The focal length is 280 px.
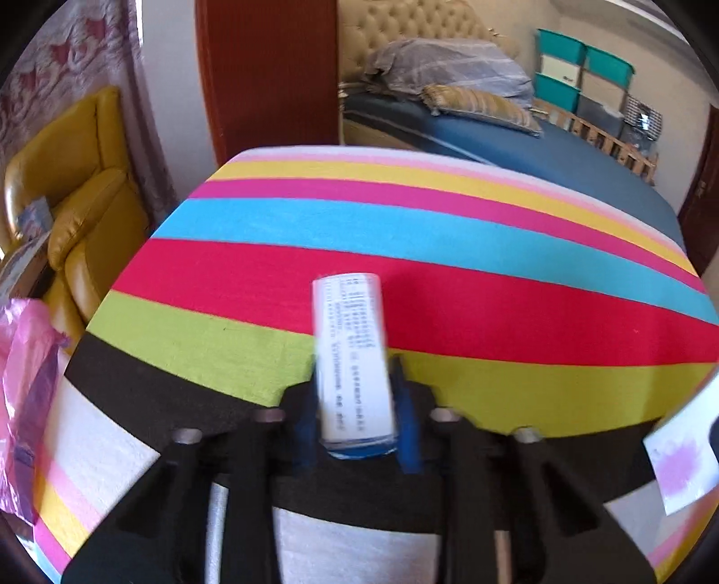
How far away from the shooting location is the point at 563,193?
27.0cm

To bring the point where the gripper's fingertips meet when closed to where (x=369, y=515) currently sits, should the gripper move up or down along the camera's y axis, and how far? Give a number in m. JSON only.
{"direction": "down", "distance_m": 0.056}

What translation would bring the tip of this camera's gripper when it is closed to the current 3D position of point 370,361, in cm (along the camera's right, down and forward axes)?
(0.4, -1.1, -3.1)

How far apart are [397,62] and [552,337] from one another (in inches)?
60.88

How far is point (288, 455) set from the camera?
6.7 cm

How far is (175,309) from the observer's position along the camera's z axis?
0.157 metres

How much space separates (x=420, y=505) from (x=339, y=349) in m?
0.076

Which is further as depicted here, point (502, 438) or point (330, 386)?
point (330, 386)

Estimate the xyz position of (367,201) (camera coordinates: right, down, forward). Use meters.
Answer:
(0.007, -0.081, 0.230)

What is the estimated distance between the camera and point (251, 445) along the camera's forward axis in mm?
63

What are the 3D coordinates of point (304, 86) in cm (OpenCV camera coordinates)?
(-10.8, -41.0, 42.2)

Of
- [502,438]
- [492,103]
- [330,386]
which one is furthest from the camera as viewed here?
[492,103]

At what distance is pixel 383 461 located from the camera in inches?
4.08

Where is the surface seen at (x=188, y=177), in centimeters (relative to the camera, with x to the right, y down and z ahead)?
(-85.2, -58.6, 109.8)

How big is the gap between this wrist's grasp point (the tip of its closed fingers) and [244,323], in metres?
0.071

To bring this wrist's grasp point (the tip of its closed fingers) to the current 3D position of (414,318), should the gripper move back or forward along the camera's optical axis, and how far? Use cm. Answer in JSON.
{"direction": "forward", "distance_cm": 2.2}

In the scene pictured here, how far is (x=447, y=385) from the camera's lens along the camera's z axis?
0.415 feet

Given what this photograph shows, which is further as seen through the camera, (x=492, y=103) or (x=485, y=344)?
(x=492, y=103)

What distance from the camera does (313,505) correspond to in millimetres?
90

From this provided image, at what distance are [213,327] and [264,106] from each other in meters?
0.472

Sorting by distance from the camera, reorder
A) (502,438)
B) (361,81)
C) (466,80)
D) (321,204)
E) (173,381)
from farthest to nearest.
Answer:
(361,81) → (466,80) → (321,204) → (173,381) → (502,438)

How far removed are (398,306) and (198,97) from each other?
132.3cm

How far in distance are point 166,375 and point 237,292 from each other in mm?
70

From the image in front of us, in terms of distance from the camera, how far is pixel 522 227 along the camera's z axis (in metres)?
0.213

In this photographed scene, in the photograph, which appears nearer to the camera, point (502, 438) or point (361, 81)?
point (502, 438)

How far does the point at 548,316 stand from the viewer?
0.499ft

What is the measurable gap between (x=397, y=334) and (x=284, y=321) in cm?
6.3
